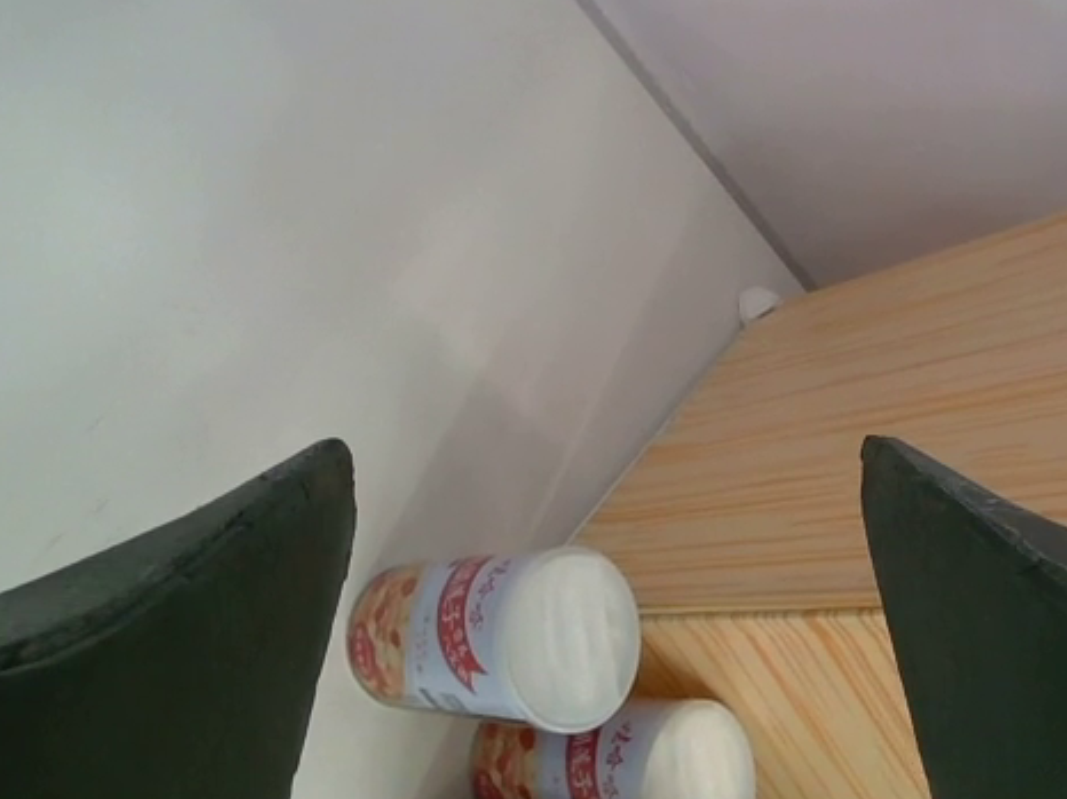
The range from the camera to the white-lidded can located at (x=511, y=637) is 31.5 cm.
The span of the white-lidded can located at (x=511, y=637) from edge to edge is 5.7 cm.
